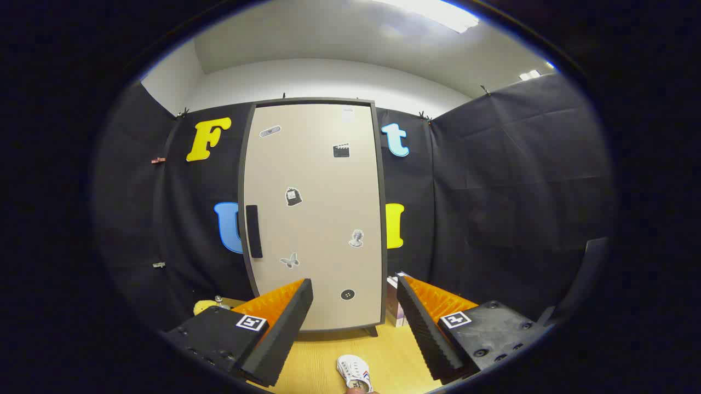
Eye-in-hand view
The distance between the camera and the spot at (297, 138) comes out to 41.6 cm.
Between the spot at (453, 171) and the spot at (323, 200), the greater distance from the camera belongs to the spot at (453, 171).
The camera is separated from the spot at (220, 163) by 73.6 cm.
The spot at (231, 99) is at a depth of 77.8 cm.
